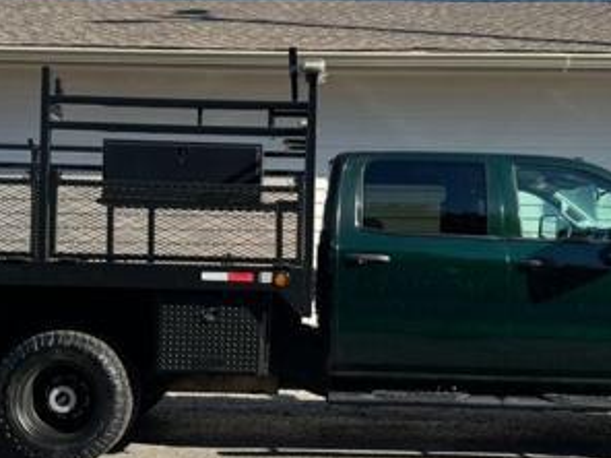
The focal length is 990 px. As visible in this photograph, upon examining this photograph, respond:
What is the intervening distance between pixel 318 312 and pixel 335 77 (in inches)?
201

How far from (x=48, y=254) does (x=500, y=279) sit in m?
2.83

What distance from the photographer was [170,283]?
6.15m

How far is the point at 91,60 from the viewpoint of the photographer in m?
10.6

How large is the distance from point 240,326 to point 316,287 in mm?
581

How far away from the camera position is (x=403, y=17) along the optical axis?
12803 mm

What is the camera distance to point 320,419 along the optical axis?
800cm

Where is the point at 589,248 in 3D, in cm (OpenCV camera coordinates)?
(179, 13, 629)

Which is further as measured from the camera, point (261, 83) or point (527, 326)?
point (261, 83)

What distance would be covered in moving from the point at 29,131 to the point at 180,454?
580 centimetres

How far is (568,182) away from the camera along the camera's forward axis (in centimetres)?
649

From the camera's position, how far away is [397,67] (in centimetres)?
1082

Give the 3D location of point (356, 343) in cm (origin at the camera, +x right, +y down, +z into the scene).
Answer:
(32, 74, 634)

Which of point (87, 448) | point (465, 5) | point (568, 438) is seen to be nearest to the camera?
point (87, 448)

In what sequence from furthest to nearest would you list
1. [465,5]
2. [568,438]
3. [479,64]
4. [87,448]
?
[465,5], [479,64], [568,438], [87,448]

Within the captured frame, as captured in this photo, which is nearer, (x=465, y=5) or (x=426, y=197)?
(x=426, y=197)

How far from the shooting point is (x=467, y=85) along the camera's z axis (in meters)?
11.2

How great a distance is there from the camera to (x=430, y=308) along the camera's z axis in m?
6.27

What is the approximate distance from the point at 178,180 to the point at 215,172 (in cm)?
24

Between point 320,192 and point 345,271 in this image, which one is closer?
point 345,271

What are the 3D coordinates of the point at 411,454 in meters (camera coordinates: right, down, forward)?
(0.72, 1.54, 6.69)

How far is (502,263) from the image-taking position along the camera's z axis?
626 centimetres

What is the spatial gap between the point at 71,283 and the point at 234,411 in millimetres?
2622
